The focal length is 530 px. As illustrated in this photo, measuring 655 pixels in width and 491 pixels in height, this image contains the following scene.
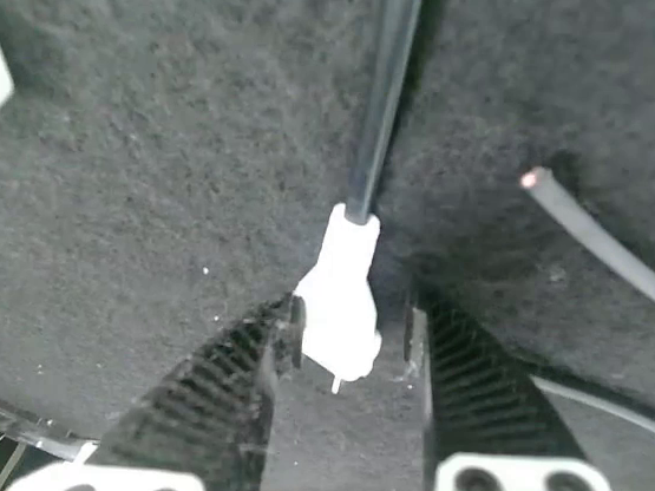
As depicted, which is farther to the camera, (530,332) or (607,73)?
(530,332)

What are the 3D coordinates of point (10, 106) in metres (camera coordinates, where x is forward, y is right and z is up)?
(0.112, -0.064, 0.028)

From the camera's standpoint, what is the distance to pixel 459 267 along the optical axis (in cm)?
11.5

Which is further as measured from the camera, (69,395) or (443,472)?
(69,395)

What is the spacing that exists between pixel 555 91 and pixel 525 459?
0.057 meters

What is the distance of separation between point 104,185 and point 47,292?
6.0 centimetres

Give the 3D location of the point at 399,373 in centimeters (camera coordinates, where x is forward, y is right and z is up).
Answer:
(15.5, 2.1, -3.7)

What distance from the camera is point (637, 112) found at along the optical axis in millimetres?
78

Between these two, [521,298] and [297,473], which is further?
[297,473]

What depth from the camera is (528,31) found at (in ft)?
0.244

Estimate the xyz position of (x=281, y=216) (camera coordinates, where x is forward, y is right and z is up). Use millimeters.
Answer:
(113, -10, 6)

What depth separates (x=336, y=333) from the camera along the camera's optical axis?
0.433ft

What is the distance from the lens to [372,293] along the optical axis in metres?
0.129

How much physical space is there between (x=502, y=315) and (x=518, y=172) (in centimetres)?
4.3

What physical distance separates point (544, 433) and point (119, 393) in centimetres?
17.1

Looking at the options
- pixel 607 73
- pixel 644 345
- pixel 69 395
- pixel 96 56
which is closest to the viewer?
pixel 607 73

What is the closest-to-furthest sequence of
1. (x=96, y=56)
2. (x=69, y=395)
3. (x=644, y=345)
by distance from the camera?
(x=96, y=56) → (x=644, y=345) → (x=69, y=395)

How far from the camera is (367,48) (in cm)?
8.3

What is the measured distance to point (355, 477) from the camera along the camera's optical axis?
0.227 m

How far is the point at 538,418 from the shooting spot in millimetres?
89

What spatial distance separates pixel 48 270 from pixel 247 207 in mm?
73

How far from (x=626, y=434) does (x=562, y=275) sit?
2.89 inches

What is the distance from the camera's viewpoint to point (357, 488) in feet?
0.774
